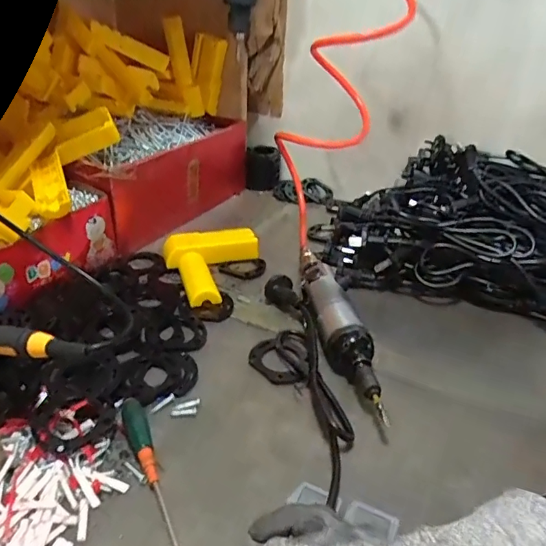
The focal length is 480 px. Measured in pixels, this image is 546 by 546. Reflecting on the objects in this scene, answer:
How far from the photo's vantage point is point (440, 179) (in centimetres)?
64.8

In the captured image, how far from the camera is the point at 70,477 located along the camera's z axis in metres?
0.332

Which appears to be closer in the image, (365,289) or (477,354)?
(477,354)

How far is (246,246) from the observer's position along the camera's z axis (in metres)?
0.600

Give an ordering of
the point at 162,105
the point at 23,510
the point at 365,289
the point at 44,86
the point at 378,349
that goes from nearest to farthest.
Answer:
the point at 23,510
the point at 378,349
the point at 365,289
the point at 44,86
the point at 162,105

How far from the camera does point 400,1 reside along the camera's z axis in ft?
1.843

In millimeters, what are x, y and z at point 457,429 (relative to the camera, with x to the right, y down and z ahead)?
(150, 127, 393)

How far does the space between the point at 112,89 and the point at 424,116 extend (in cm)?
45.1

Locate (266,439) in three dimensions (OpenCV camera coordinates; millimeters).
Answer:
(-5, 130, 377)

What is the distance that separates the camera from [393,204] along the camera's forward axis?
631 mm

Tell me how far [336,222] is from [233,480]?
1.088ft

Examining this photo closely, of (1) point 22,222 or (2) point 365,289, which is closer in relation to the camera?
(1) point 22,222

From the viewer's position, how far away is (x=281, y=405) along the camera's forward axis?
402 mm

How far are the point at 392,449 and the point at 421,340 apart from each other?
143mm

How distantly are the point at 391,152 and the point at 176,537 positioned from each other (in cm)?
59.7

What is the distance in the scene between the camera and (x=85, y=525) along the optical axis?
30.9 centimetres

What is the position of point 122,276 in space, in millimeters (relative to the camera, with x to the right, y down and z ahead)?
(-169, 4, 544)

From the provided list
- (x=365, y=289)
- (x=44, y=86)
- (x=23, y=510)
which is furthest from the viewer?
(x=44, y=86)

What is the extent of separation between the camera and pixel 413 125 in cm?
72.0

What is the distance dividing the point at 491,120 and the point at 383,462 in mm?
475

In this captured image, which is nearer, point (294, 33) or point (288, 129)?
point (294, 33)

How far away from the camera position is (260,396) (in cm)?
41.0

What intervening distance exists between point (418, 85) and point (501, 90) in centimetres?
13.0
